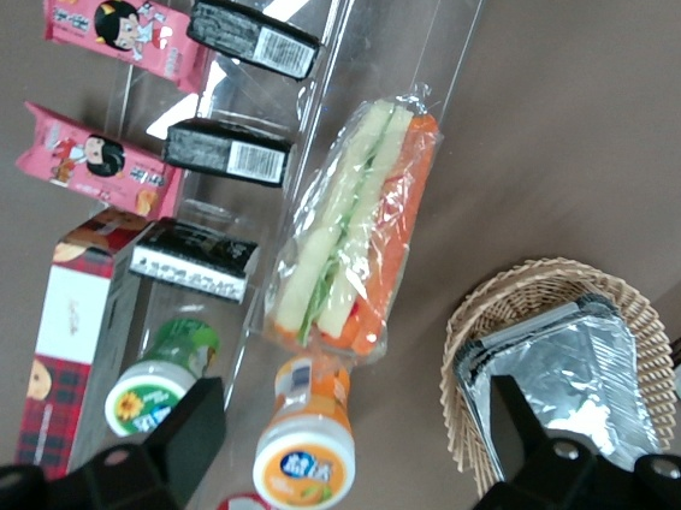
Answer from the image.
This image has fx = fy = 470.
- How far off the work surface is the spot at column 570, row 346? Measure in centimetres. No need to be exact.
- 6 centimetres
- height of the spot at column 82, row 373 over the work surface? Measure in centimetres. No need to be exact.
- 11 centimetres
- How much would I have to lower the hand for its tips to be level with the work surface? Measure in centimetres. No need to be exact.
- 30 centimetres
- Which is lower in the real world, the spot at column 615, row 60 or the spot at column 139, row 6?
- the spot at column 615, row 60
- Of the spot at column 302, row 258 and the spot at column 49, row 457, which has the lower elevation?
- the spot at column 49, row 457
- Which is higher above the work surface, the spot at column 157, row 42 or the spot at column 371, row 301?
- the spot at column 371, row 301
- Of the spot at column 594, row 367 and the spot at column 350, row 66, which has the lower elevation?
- the spot at column 350, row 66
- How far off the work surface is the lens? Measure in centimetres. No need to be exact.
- 43 centimetres
